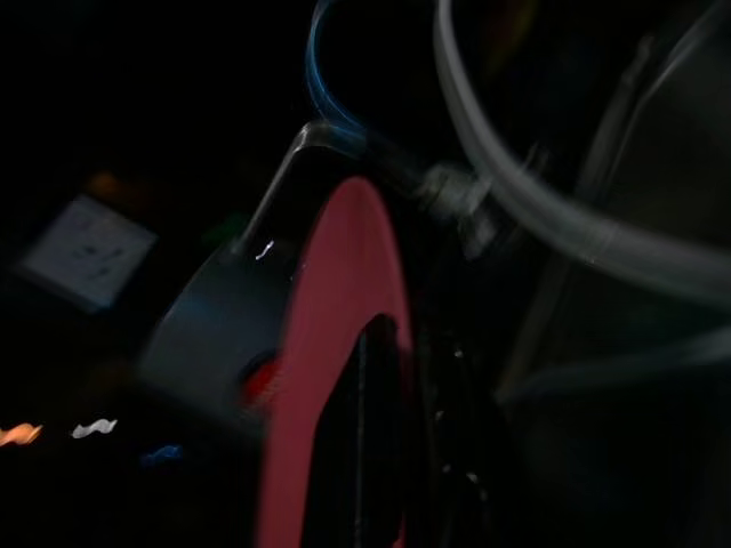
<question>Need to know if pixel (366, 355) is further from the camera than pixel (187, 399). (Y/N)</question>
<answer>N</answer>
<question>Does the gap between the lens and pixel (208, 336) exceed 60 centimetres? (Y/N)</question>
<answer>N</answer>
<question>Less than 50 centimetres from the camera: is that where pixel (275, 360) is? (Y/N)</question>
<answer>Y</answer>
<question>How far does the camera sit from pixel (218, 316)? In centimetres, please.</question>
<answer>Approx. 31.7 centimetres</answer>
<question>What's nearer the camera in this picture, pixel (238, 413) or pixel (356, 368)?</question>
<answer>Pixel (356, 368)</answer>
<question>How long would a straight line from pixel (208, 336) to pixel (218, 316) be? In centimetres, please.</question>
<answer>Approx. 1.5 centimetres</answer>
